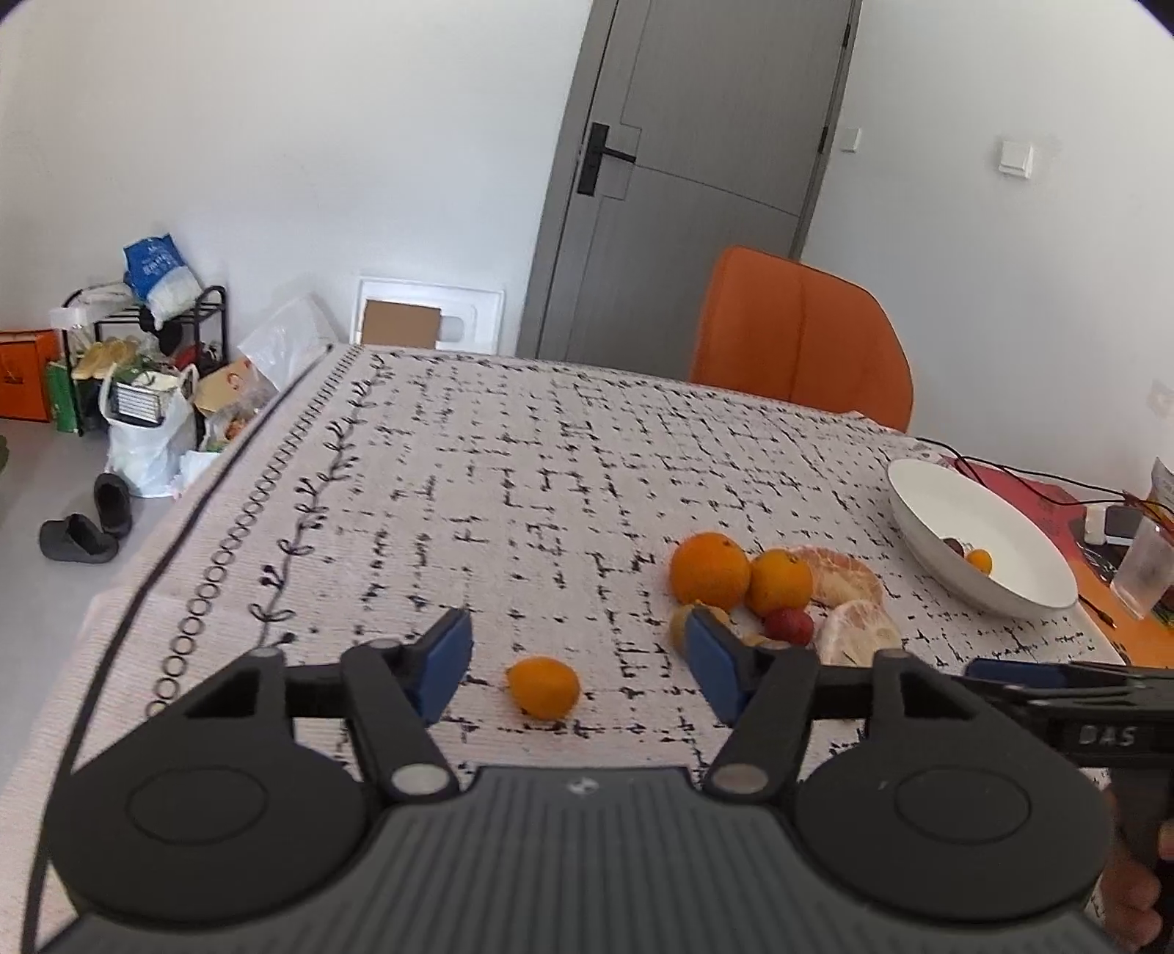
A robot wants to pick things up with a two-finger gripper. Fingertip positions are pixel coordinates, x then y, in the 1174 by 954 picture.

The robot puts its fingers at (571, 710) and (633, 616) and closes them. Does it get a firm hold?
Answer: No

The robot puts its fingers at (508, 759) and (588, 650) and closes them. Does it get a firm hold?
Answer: Yes

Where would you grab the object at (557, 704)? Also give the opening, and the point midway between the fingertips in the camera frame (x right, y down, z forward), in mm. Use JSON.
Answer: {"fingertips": [[478, 744], [585, 644]], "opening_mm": 68, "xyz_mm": [-18, 77, 200]}

